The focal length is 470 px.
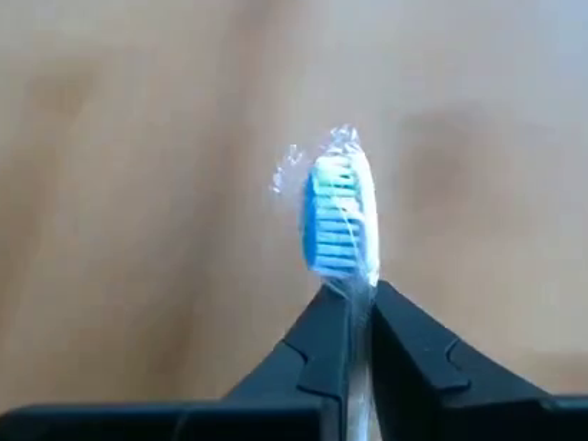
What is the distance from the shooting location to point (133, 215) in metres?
0.12

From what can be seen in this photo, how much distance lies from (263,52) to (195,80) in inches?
0.83

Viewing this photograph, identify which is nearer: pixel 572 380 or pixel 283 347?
pixel 283 347

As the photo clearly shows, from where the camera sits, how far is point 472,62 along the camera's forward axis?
0.454 ft

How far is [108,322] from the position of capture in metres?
0.11

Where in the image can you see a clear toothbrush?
[341, 234]

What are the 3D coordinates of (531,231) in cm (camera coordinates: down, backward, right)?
(0.3, -12.8, 6.8)

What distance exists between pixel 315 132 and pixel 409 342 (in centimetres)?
7.2

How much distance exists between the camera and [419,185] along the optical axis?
0.419ft

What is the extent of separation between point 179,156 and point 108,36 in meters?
0.04

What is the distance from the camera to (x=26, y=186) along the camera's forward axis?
0.12 metres

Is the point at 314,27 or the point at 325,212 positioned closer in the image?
the point at 325,212

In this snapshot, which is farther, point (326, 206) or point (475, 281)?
point (475, 281)

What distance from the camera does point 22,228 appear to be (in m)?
0.11

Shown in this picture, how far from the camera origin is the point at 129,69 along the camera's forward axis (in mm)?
126

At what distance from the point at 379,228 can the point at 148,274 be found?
6.0cm

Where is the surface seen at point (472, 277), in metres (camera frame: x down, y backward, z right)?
(0.015, -0.123, 0.049)

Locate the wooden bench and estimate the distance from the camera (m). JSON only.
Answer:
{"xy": [65, 148], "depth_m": 0.120}

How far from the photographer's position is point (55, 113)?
0.12 meters
